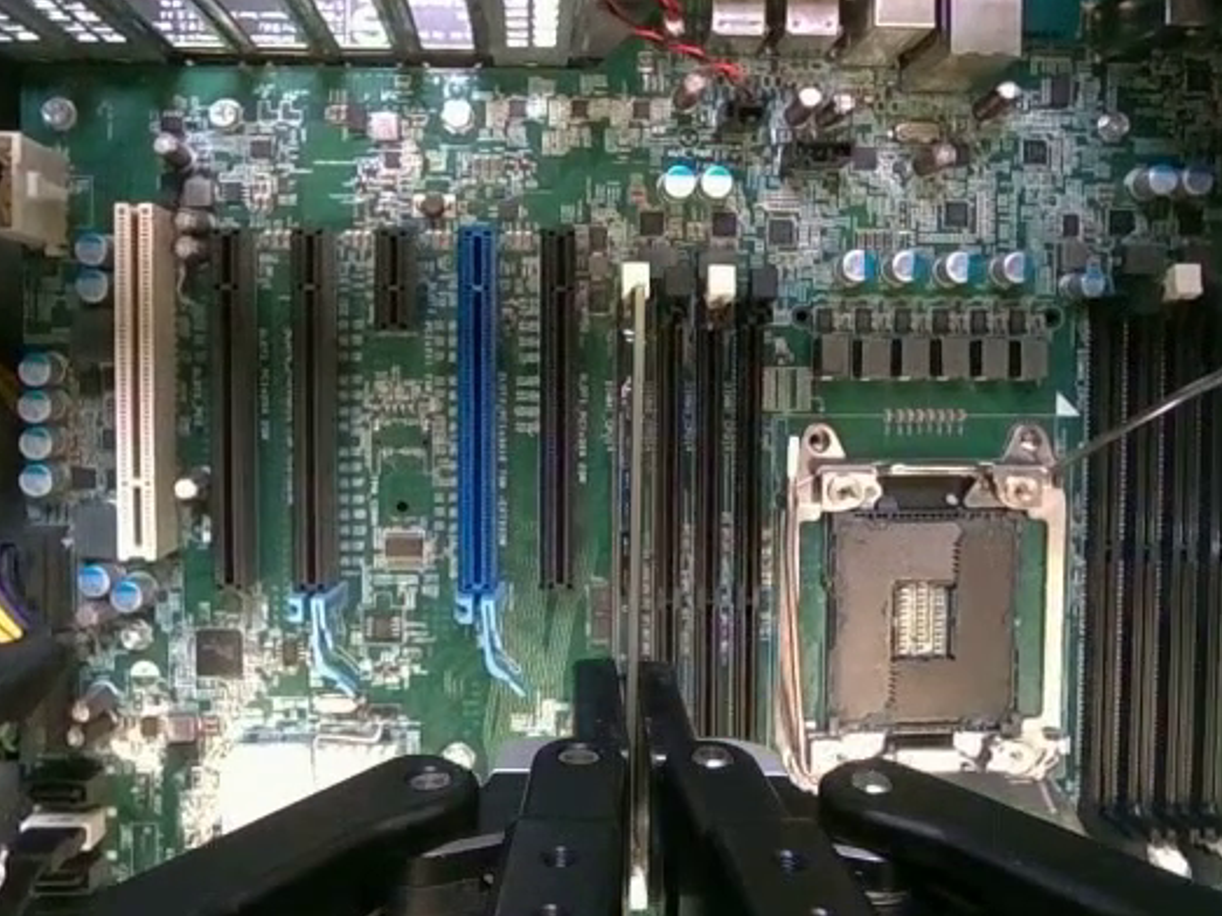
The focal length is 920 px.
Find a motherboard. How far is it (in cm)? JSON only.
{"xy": [449, 386], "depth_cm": 23.6}
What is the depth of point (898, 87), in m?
0.237
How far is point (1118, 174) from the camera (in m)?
0.239
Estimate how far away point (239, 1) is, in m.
0.199
